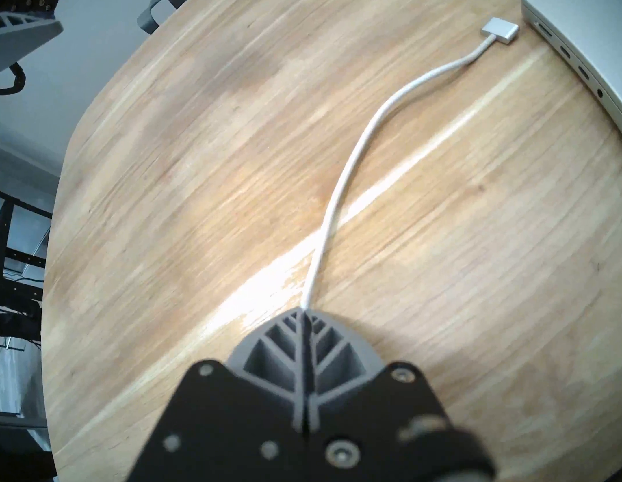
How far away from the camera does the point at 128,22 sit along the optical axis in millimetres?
1076

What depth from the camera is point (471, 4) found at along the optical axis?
14.2 centimetres

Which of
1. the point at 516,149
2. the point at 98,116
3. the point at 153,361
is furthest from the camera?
the point at 98,116

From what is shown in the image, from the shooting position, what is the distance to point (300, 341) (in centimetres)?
8.9

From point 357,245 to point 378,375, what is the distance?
0.063m

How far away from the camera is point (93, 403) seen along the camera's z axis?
0.563ft

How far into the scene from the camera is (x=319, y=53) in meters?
0.182

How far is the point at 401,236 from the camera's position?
119mm

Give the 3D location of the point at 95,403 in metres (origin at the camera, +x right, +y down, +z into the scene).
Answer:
(-0.156, 0.118, 0.171)

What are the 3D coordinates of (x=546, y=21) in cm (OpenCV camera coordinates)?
(11.4, -10.5, 10.1)

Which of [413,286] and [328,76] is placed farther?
[328,76]

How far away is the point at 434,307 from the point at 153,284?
0.555 ft

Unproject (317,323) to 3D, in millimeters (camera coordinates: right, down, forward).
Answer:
(3, 30, 103)

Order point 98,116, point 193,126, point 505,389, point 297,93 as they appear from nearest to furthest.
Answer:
point 505,389, point 297,93, point 193,126, point 98,116

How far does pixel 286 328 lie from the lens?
97mm

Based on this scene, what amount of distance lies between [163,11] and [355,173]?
4.141 feet

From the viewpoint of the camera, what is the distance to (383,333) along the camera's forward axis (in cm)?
11.0

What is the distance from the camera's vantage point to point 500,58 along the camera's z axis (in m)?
0.123

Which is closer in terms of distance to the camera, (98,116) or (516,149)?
(516,149)

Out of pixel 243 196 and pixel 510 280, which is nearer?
pixel 510 280

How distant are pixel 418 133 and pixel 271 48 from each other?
0.156m

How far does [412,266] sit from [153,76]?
372 millimetres

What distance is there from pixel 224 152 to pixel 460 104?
0.481ft
